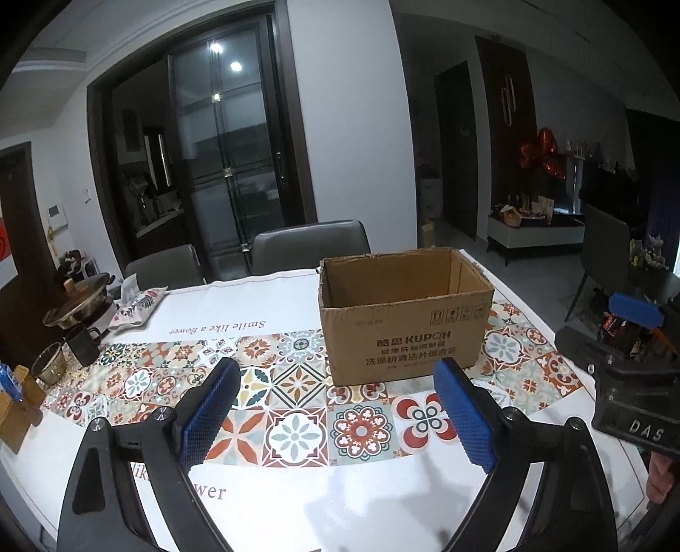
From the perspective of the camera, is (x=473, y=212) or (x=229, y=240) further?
(x=473, y=212)

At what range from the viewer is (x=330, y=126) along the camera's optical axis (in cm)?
121.5

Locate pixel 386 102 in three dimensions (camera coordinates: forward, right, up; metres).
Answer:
(1.151, 0.273, 1.024)

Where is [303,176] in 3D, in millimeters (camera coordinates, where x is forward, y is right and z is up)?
(1349, -186, 622)

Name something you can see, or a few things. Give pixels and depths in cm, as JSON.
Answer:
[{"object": "open cardboard box", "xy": [404, 314], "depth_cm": 31.1}, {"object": "patterned tablecloth", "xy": [298, 433], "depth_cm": 32.0}]

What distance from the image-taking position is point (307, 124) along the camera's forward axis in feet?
3.939

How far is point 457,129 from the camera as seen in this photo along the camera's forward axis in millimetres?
2479

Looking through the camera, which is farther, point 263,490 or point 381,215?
point 381,215

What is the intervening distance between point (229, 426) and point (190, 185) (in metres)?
1.584

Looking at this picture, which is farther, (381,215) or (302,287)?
(381,215)

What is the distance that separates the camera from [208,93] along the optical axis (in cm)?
111.3

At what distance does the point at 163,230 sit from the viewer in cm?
206.9

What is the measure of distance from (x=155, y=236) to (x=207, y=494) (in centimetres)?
237.4

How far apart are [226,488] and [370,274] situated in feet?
1.318

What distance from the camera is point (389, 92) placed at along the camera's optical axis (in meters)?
1.121

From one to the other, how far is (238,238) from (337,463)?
1.591 m

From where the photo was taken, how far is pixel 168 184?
9.729 ft

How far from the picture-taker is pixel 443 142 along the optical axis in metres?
2.909
